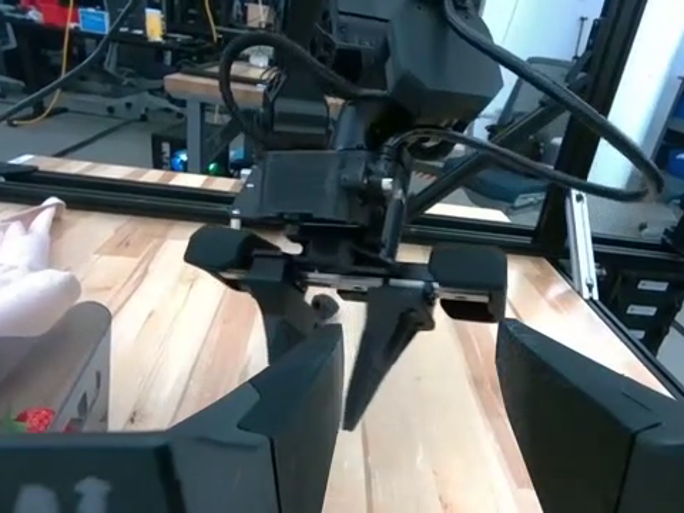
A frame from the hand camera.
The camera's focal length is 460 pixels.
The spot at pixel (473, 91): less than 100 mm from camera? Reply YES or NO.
NO.
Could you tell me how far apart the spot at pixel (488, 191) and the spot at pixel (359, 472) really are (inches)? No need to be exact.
85 in.
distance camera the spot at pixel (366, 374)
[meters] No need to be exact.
0.24 m.
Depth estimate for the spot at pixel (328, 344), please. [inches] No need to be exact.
4 in.
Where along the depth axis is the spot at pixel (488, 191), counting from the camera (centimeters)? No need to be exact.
225 cm.
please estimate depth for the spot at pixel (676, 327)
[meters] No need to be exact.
2.24 m.
